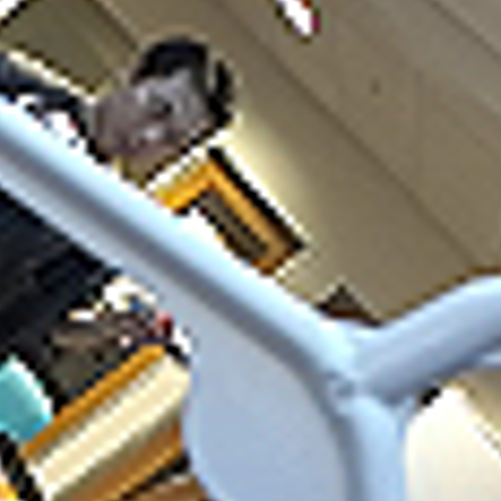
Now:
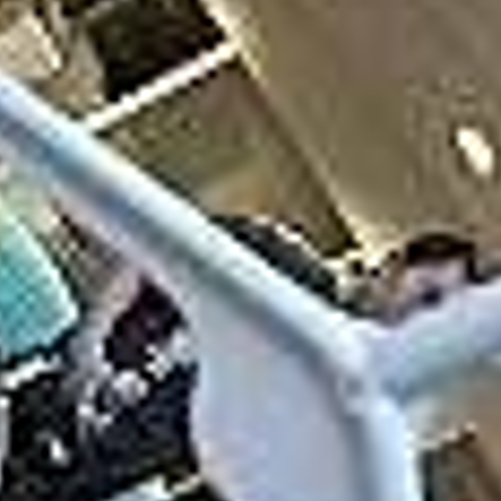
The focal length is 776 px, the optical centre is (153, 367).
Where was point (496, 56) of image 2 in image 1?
out of view
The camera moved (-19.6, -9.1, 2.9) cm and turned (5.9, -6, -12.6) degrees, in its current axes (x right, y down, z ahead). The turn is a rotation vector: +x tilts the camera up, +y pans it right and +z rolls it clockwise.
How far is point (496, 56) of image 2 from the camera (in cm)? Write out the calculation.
Match in image 1: out of view, so can't triangulate
Estimated depth ≈ 319.9 cm
